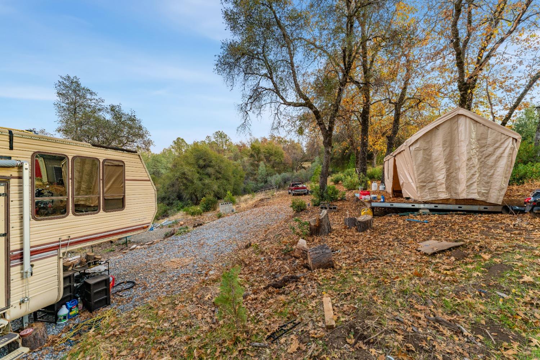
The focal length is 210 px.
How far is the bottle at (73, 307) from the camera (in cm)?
392.0
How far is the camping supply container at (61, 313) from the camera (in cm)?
364.0
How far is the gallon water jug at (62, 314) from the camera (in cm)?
364.0
